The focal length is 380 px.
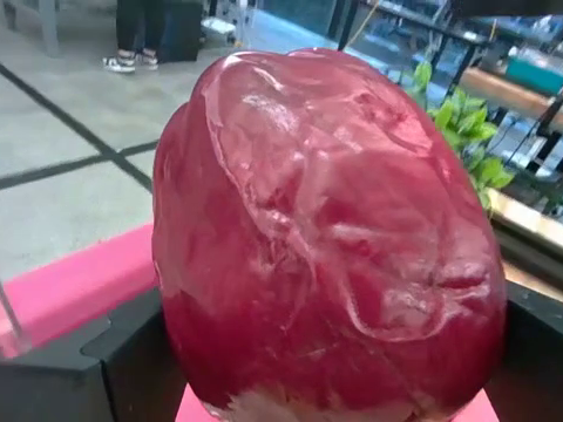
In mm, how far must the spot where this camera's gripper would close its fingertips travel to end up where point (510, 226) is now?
441

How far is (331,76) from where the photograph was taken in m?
0.07

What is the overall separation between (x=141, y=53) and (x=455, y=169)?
351.5 centimetres

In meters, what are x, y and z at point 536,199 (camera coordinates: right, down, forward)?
(1.667, -0.073, 2.399)

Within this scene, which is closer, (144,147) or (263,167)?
(263,167)

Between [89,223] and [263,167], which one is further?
[89,223]

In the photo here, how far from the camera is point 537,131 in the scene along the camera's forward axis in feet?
4.63

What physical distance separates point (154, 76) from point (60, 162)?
55.69 inches

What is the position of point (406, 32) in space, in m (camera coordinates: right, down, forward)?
(1.390, -1.989, 4.166)

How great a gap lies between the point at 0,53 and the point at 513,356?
344.2cm

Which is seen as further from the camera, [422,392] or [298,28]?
[298,28]

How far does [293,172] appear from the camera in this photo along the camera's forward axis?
0.204 feet

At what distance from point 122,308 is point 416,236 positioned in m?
0.06

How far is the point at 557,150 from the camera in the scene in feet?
8.23

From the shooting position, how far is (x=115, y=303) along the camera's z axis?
227 millimetres

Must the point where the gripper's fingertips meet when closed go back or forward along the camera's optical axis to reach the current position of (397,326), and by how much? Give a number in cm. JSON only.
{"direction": "back", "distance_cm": 4.9}

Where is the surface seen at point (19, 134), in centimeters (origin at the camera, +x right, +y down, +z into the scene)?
(-131.1, -38.4, 194.1)

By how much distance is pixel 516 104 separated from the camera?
145.8 cm

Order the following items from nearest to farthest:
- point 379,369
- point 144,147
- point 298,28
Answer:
point 379,369 < point 144,147 < point 298,28

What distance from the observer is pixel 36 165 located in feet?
5.81

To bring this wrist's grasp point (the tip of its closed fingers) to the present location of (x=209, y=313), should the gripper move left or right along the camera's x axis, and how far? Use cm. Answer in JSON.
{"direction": "left", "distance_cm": 2.7}

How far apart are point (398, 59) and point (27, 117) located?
12.284 ft

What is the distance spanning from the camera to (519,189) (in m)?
2.42

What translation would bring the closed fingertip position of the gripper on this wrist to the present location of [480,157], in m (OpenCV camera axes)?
(0.172, -0.070, 0.239)

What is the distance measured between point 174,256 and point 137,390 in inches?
0.96

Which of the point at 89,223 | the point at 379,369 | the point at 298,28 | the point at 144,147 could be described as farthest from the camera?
the point at 298,28

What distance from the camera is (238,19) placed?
15.223ft
